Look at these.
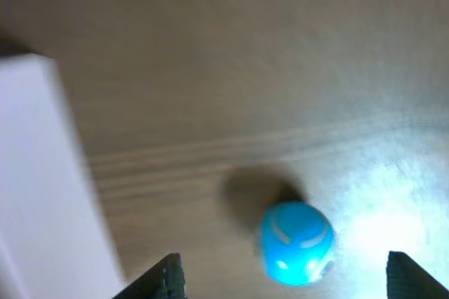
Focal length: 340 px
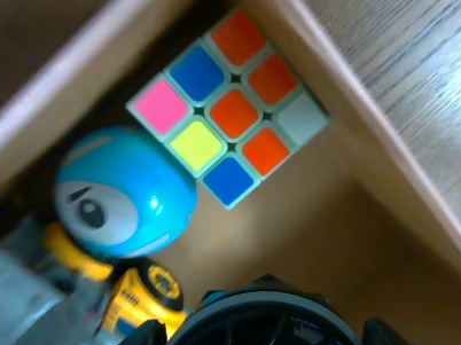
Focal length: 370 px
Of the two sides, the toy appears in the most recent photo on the left.
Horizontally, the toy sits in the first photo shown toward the right.
